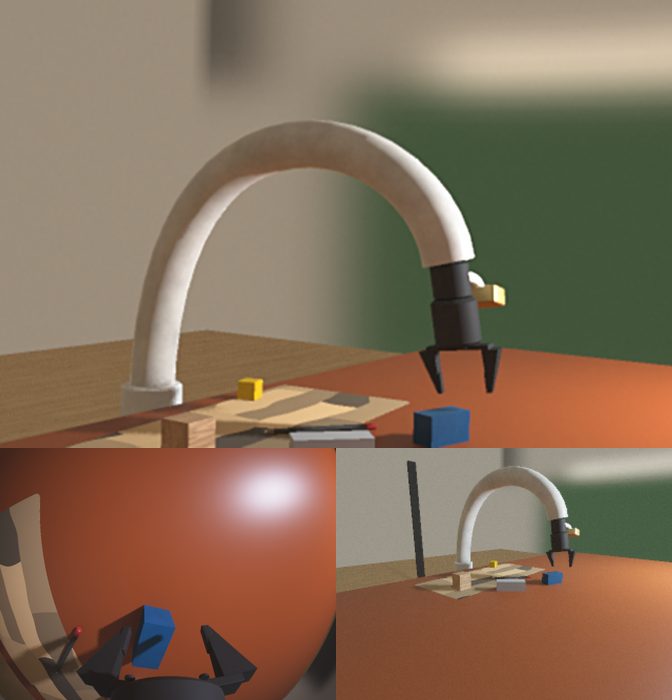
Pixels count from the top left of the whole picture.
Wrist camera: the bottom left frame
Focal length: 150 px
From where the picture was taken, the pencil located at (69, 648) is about 6 inches away.
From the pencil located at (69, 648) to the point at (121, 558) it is 6 inches.
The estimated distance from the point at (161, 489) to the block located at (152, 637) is 6 inches.
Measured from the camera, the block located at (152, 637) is 5 inches away.
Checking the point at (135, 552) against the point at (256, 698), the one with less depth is the point at (135, 552).
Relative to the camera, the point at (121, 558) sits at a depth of 6 inches.
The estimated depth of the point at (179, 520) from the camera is 6 inches.
